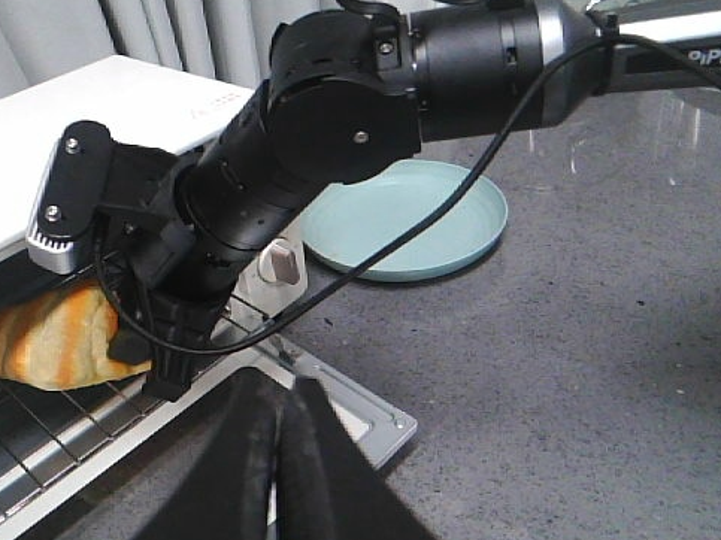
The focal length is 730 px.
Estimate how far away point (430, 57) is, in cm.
27.8
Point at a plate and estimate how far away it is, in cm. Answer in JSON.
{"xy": [357, 218], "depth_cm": 72.2}
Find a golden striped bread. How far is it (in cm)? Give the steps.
Location: (45, 342)
Edges: (29, 302), (58, 389)
Size in the image = sqrt((58 - 29)^2 + (389 - 302)^2) = 92 px
Real size ≈ 6.0 cm
Depth = focal length * real size / size in the image = 730 * 6.0 / 92 = 47.6 cm
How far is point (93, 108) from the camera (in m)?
0.525
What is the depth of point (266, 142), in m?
0.299
